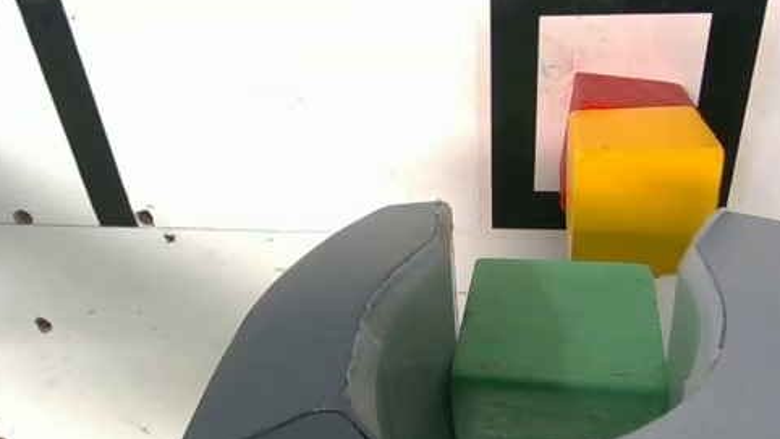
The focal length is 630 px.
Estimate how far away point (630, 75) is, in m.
0.239
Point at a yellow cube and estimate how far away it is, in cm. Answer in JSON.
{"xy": [643, 177], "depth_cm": 17.6}
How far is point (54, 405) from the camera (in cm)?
37.4
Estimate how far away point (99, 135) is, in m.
0.278
